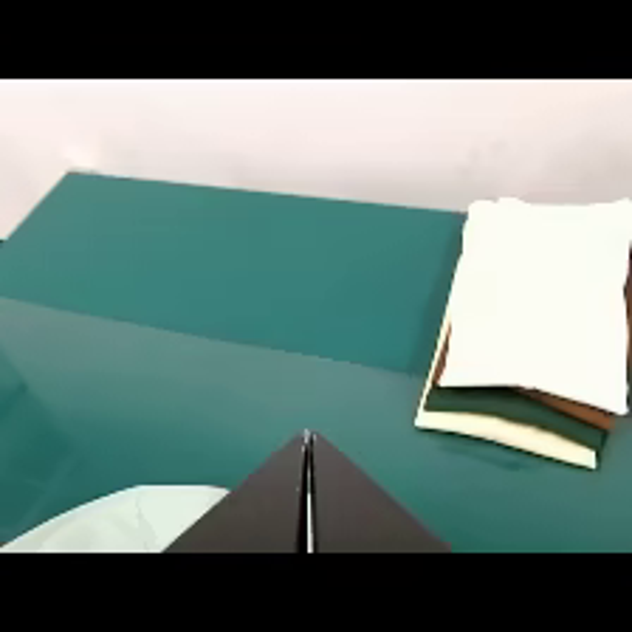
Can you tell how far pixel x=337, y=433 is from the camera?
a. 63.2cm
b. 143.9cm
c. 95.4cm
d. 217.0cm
a
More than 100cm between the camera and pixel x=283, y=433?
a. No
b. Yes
a
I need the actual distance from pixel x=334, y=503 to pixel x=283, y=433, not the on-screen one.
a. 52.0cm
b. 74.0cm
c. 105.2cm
a
